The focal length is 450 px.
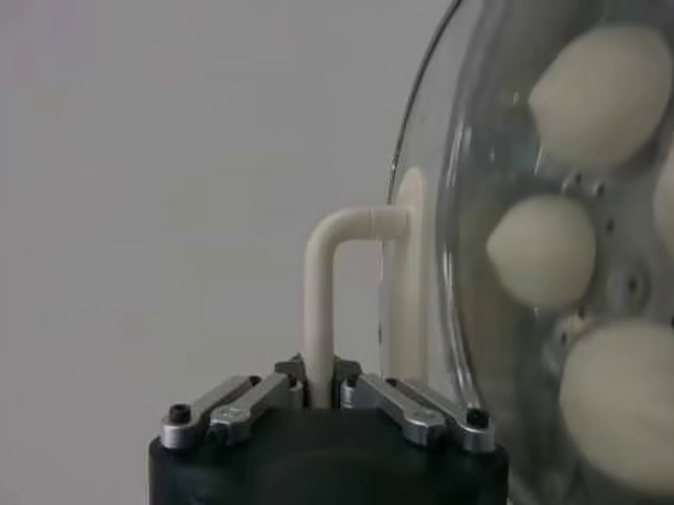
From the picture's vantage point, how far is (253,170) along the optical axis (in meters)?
0.524

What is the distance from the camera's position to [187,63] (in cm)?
52.2

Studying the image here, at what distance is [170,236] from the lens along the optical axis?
0.496m

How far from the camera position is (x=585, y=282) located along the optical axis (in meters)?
0.306

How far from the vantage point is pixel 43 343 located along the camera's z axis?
0.459m

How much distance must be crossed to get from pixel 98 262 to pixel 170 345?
0.121 meters

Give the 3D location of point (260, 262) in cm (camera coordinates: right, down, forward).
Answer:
(-8.9, 1.2, 51.4)

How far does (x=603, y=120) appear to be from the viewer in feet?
0.831

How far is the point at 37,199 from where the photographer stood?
47.3 centimetres

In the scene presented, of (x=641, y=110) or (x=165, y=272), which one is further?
(x=165, y=272)

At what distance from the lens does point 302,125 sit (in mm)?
545

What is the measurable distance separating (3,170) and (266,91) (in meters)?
0.314

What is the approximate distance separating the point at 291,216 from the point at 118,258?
200 mm

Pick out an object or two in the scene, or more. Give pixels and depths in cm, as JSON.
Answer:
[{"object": "steamed baozi", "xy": [540, 251], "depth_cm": 31.3}]

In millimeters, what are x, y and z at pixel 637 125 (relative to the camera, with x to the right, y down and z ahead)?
(156, -66, 250)

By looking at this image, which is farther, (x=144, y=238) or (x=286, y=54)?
(x=286, y=54)

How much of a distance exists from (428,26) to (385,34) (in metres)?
0.058

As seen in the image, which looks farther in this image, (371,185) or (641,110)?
(371,185)
